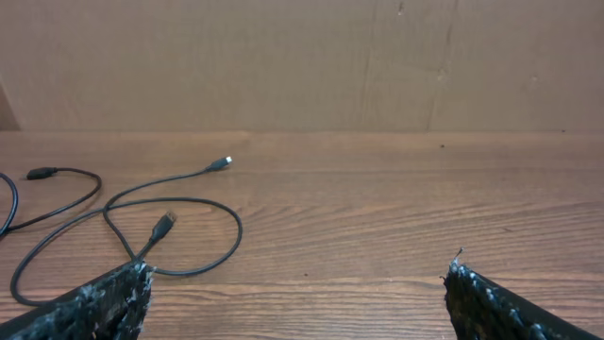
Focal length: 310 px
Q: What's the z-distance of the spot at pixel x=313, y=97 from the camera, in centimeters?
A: The camera is 59.5 centimeters from the spot at pixel x=313, y=97.
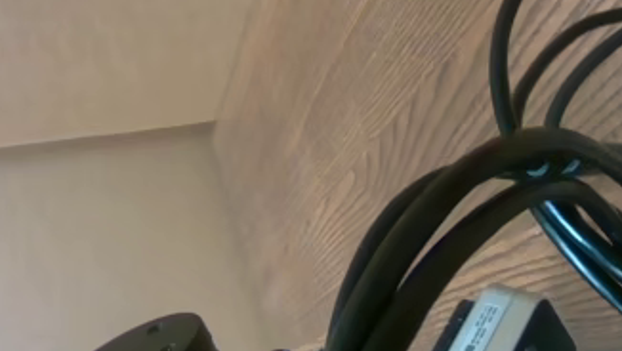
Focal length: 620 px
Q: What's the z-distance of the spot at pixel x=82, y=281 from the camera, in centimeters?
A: The camera is 91.6 centimeters from the spot at pixel x=82, y=281.
